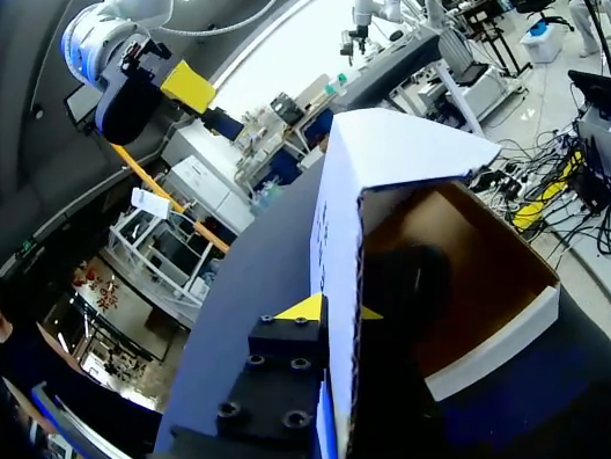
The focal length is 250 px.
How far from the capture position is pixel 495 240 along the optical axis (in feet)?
0.429

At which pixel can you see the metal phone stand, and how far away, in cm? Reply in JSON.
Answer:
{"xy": [404, 286], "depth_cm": 17.7}

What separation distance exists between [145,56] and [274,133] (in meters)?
4.787

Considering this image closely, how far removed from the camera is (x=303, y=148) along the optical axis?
4.447 m

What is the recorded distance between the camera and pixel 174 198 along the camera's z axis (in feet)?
12.854

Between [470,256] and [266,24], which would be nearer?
[470,256]

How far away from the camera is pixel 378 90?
3.611 feet

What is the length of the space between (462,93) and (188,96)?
170.2 cm

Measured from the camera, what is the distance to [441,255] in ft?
0.544

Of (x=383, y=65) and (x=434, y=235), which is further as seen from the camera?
(x=383, y=65)

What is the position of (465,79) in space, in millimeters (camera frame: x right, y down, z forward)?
(1073, -1004, 1160)

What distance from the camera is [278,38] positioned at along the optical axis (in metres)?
3.692

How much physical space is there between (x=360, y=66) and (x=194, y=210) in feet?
13.009

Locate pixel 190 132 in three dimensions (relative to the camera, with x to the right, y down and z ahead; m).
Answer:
(-2.557, -2.017, 4.606)

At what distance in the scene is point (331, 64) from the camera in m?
3.900

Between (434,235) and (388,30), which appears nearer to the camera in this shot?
(434,235)

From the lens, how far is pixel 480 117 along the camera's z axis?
122.5cm

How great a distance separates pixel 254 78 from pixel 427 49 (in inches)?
165.39
